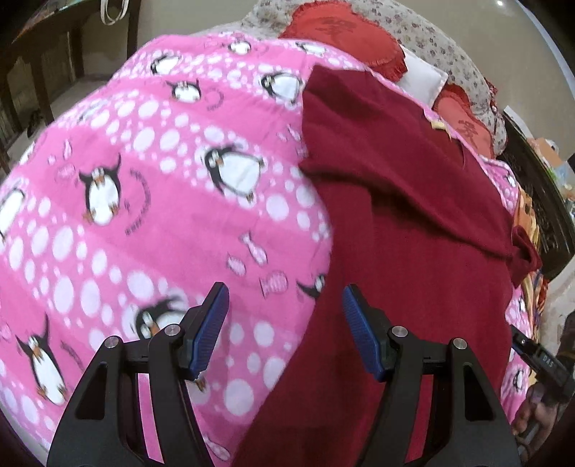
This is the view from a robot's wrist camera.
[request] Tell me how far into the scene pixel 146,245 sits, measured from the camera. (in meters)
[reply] 0.125 meters
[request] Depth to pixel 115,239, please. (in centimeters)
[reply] 11.8 centimeters
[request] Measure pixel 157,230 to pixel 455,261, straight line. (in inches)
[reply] 11.2 inches
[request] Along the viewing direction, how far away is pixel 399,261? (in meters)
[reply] 0.172 meters
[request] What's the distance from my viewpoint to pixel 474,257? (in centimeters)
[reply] 20.3 centimeters
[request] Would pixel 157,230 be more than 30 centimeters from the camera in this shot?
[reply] nope
